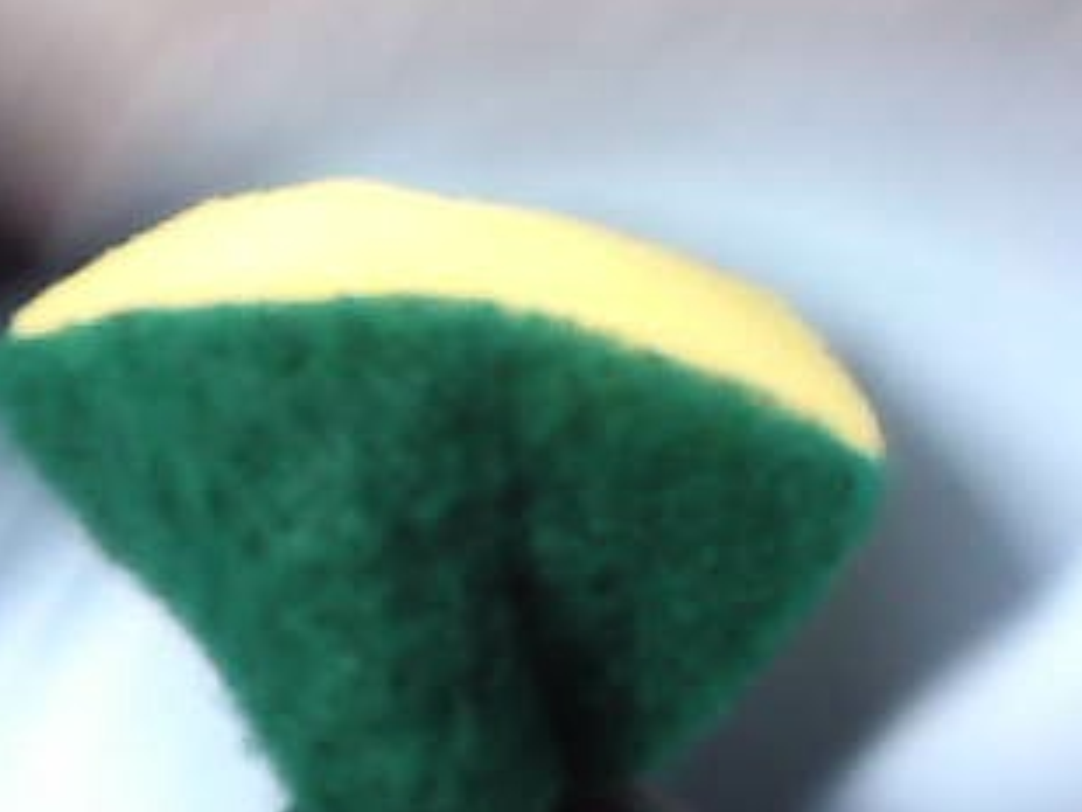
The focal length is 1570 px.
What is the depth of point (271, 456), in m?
0.093
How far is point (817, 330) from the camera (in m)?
0.340
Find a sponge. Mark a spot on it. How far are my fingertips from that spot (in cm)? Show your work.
Where the fingertips would meet: at (464, 734), depth ≈ 13.4 cm
Sponge: at (488, 484), depth ≈ 9.6 cm
Ahead = object depth - fingertip depth = 9.6 - 13.4 = -3.8 cm
Right of the fingertips ≈ 0.2 cm
Down from the fingertips ≈ -2.3 cm
Total distance = sqrt(ahead^2 + right^2 + down^2) = sqrt((-3.8)^2 + 0.2^2 + (-2.3)^2) = 4.4 cm
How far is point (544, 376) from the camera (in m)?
0.094
